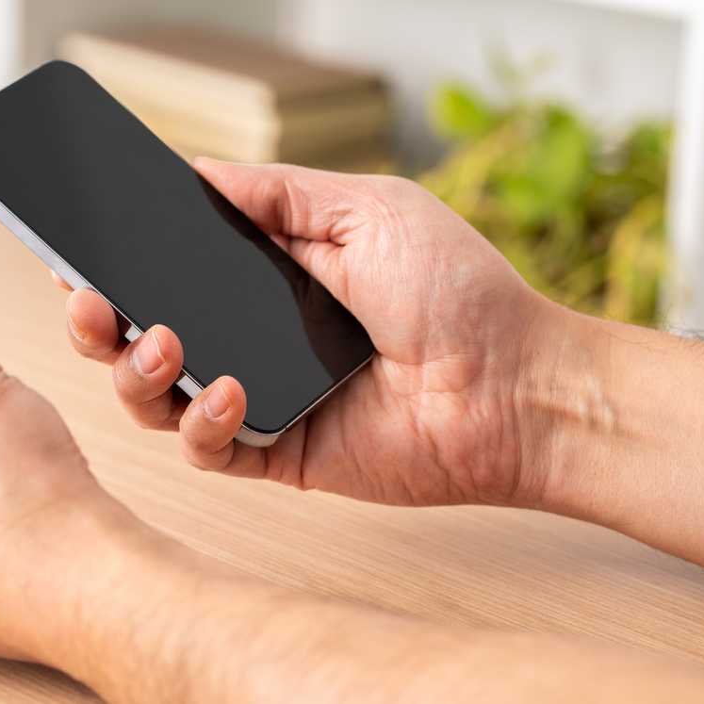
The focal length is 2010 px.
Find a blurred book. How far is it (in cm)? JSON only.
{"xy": [240, 97], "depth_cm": 119.2}
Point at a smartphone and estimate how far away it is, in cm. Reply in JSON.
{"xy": [152, 242], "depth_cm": 57.5}
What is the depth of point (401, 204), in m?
0.609
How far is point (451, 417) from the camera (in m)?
0.593
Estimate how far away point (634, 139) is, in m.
1.143
